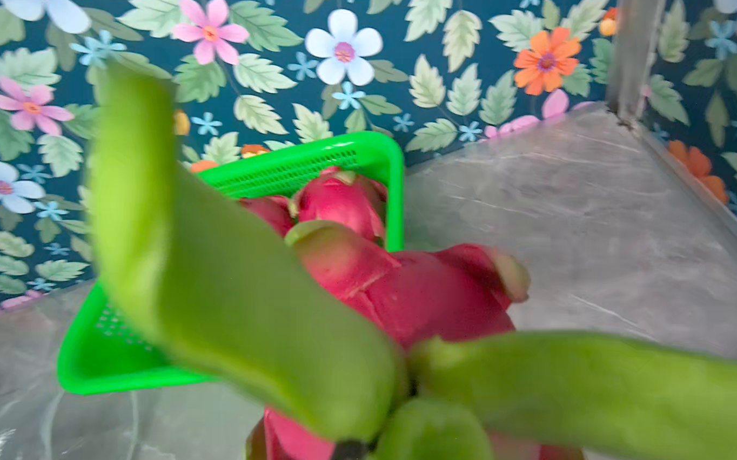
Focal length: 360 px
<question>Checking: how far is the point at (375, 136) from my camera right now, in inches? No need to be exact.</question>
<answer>Roughly 17 in</answer>
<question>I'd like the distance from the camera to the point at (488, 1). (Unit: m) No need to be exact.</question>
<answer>Roughly 0.38 m</answer>
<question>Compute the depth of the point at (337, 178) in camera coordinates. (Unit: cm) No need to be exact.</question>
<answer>Roughly 41 cm</answer>
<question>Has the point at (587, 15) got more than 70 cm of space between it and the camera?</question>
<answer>No</answer>
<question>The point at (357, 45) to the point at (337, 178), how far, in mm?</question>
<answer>Roughly 148 mm</answer>
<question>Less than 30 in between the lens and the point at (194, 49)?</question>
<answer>Yes</answer>
